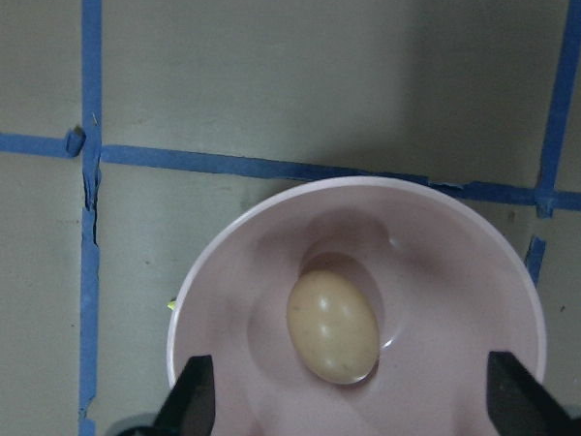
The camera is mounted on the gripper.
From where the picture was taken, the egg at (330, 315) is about 8 inches away.
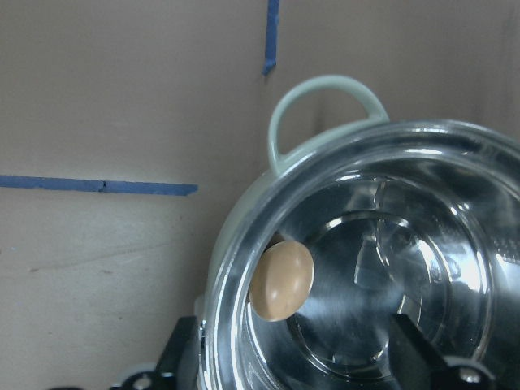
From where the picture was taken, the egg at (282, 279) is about 10 inches away.
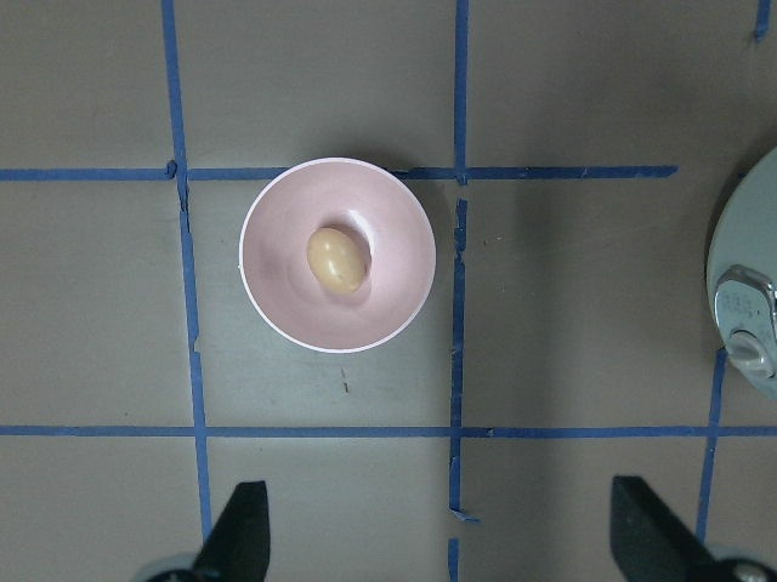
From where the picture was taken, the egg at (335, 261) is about 18 inches away.
